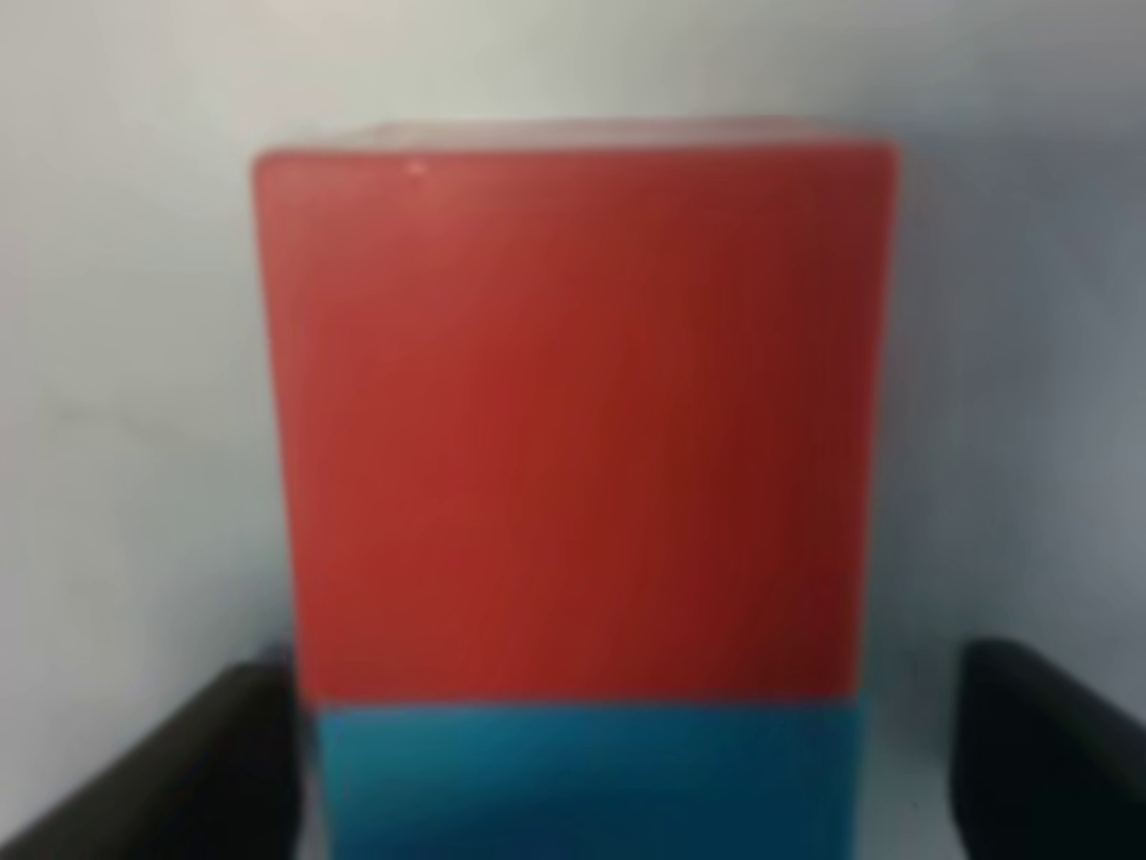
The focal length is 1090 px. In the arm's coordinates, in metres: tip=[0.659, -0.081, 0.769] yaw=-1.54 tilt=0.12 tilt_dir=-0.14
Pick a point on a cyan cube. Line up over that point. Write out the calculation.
Cyan cube: pixel (582, 780)
Spot straight below the gripper: (599, 702)
Gap right in the image ≈ -0.004 m
Gap up in the image ≈ 0.008 m, after correcting for the viewing angle (in raw pixels, the point is below the landing spot)
Image right, in the arm's axes = (cos(yaw), sin(yaw)) = (cos(-1.54), sin(-1.54)) = (0.031, -1.000)
Image up, in the arm's axes = (-sin(yaw), cos(yaw)) = (1.000, 0.031)
Move = gap right * image right + gap up * image up = -0.004 * (0.031, -1.000) + 0.008 * (1.000, 0.031) = (0.008, 0.004) m
New position = tip + move = (0.659, -0.081) + (0.008, 0.004) = (0.667, -0.077) m
Length of the move = sqrt(0.008^2 + 0.004^2) = 0.009 m
Lined up to begin with (within 0.02 m)? 0.009 < 0.02, so yes
